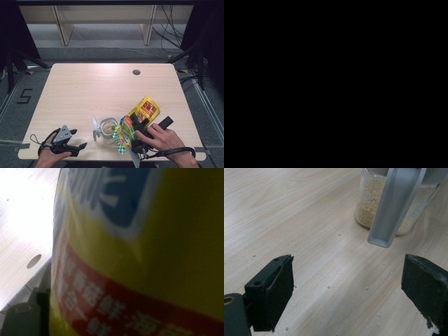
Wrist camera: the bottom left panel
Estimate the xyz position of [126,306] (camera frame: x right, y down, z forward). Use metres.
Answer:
(0.004, 0.015, 0.057)

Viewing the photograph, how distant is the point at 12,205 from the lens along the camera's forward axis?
27.6 cm

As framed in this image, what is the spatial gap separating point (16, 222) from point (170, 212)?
0.980ft

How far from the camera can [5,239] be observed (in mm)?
307

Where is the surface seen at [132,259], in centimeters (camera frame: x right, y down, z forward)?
(0.5, 0.2, 5.4)

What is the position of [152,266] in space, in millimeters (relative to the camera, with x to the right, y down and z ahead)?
(10, 4, 54)

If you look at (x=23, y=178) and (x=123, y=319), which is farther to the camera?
(x=23, y=178)

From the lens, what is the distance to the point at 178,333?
0.190ft

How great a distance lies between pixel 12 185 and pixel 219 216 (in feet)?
0.859

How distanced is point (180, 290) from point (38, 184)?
28.3 cm

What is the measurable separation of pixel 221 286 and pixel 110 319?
29 millimetres

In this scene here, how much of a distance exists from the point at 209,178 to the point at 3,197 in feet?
0.871

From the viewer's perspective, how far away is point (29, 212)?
307 mm

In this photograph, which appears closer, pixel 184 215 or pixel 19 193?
pixel 184 215

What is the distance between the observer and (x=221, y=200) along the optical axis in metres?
0.051

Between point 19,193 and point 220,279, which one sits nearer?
point 220,279

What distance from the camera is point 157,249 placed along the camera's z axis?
0.053m

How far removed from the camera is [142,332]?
58 mm

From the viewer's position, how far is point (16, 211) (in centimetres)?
28.8

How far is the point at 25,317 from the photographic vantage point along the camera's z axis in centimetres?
7.4
